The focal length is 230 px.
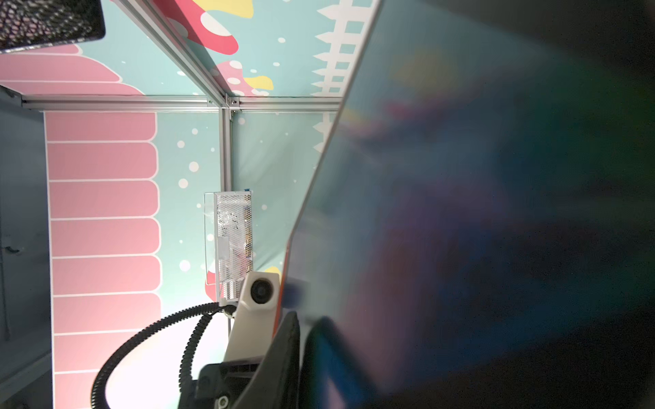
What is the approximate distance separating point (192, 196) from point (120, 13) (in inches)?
16.74

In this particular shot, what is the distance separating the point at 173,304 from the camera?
2.271 ft

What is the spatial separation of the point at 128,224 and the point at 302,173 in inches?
21.03

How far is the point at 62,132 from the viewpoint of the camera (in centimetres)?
66.1

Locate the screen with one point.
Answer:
[461, 177]

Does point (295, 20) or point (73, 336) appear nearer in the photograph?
point (295, 20)

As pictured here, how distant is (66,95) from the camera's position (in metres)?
0.631

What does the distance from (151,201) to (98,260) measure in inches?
8.83

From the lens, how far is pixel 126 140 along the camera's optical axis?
67.4cm

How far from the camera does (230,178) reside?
68.9 centimetres

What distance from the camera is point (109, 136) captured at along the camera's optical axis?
2.198 ft

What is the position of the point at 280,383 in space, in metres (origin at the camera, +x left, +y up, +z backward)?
(0.011, -0.047, -0.062)

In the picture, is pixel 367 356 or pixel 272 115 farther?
pixel 272 115

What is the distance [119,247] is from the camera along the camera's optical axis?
2.227 feet

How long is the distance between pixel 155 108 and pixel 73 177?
1.014ft

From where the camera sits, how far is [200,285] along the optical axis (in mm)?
696

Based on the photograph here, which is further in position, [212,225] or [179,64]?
[212,225]

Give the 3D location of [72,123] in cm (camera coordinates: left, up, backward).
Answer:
(72.4, 20.3, -66.2)
